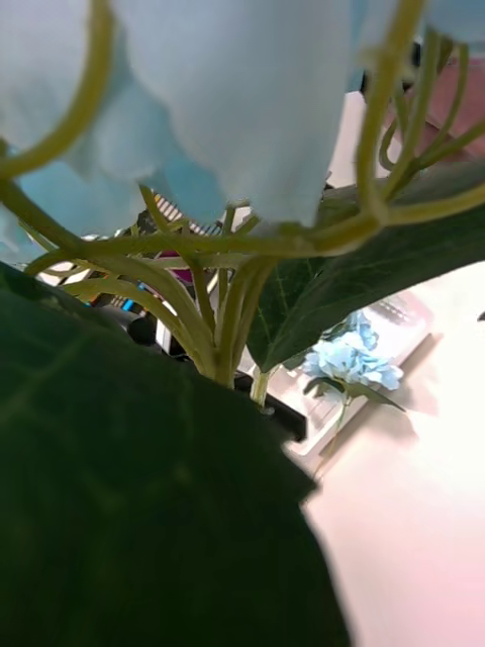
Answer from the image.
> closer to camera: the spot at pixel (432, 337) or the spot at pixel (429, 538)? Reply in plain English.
The spot at pixel (432, 337) and the spot at pixel (429, 538) differ in depth, and the closer of them is the spot at pixel (429, 538).
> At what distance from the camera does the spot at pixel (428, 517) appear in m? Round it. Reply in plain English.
In camera coordinates, the spot at pixel (428, 517) has a depth of 0.51 m.
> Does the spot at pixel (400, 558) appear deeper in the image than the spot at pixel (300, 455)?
no
